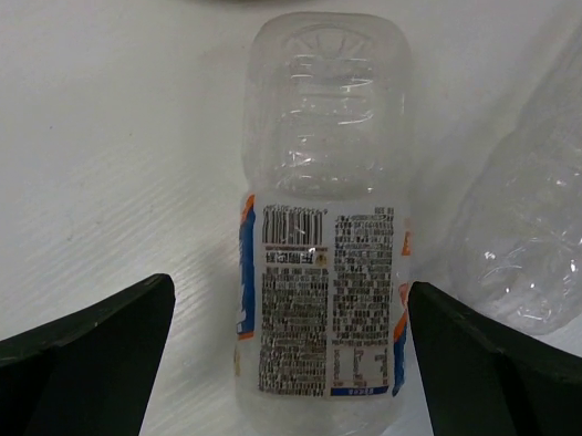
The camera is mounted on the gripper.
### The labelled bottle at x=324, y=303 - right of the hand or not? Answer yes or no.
Yes.

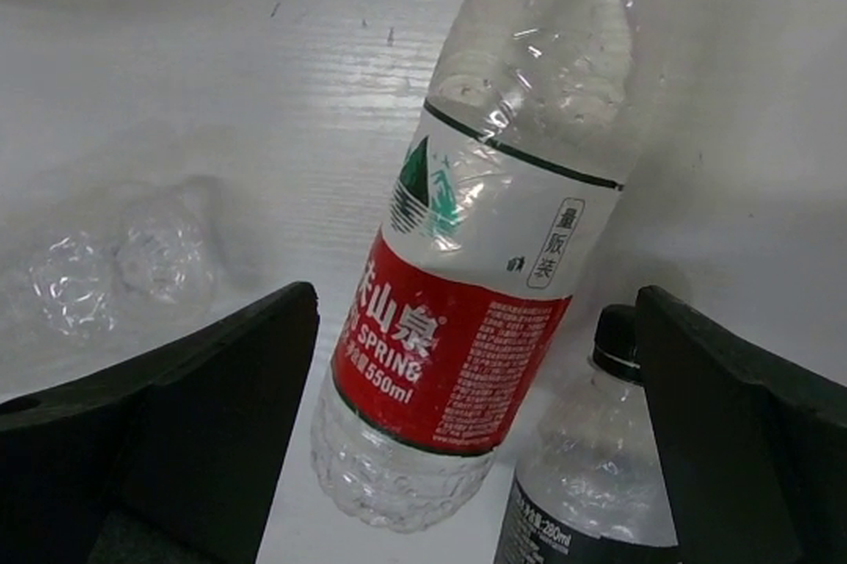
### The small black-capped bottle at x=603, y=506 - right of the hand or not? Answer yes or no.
Yes.

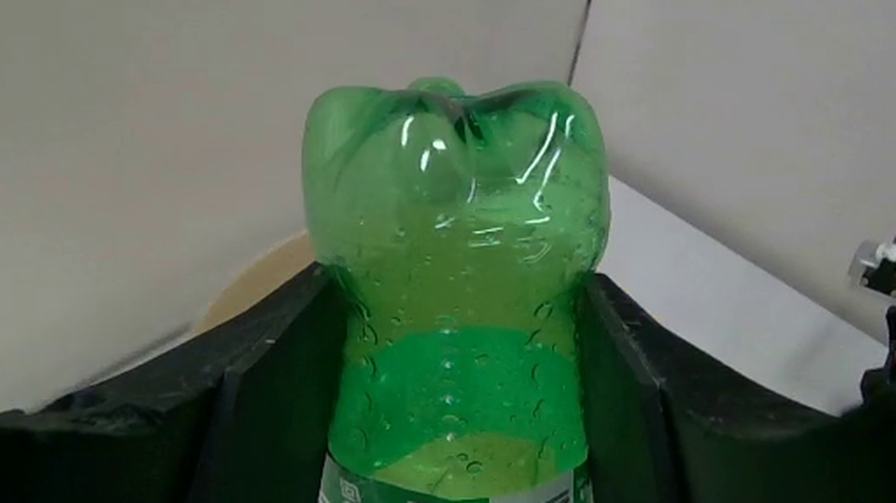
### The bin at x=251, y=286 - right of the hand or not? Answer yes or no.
No.

